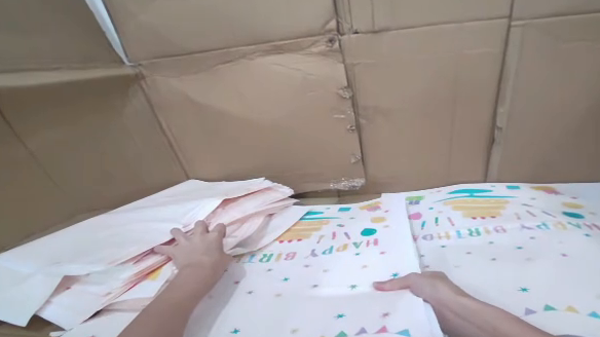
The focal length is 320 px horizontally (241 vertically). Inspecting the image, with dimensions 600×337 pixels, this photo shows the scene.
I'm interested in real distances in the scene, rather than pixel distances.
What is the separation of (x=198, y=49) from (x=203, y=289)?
0.597 m

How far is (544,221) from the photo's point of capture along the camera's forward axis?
48.3cm

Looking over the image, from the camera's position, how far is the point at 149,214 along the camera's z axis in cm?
60.1

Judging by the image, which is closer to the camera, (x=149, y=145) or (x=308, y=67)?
(x=308, y=67)

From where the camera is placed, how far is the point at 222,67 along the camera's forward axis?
71.1 centimetres

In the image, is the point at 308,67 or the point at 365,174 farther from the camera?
the point at 365,174

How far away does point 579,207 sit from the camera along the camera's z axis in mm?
511

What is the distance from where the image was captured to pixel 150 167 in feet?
2.691

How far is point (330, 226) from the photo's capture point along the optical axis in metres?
0.595

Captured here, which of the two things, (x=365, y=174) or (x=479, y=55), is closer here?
(x=479, y=55)

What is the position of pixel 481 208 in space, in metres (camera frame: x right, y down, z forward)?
(0.359, 0.105, 0.586)

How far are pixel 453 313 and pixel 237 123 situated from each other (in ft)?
2.103

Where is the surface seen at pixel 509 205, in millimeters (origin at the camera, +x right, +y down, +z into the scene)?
(412, 95, 578)

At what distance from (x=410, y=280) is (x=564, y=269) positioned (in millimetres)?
212

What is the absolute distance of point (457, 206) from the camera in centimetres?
61.6

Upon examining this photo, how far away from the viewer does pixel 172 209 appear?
60.7cm

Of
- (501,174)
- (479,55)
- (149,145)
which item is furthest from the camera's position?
(149,145)

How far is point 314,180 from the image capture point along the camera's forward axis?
780mm

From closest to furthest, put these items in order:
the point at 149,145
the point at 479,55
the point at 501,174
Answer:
the point at 479,55
the point at 501,174
the point at 149,145

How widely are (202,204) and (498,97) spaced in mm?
624

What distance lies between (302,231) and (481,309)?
1.236 feet

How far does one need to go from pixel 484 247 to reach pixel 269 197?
429 mm

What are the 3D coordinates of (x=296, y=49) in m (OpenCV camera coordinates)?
(-0.002, -0.298, 0.652)
